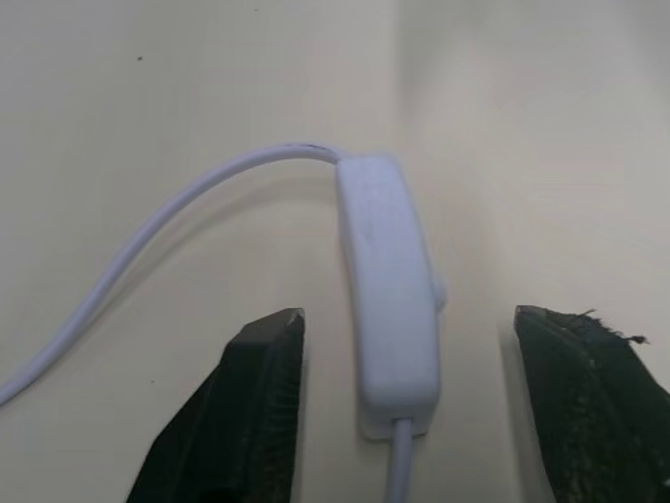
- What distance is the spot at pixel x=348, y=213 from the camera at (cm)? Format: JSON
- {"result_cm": 10.5}
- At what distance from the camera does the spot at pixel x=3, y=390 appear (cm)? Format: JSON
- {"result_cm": 12.3}
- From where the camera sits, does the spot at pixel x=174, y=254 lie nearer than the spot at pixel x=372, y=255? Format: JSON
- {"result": false}
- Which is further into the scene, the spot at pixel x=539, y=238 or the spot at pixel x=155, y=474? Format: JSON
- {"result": "spot at pixel x=539, y=238"}
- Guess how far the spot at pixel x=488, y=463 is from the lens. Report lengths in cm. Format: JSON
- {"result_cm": 9.2}
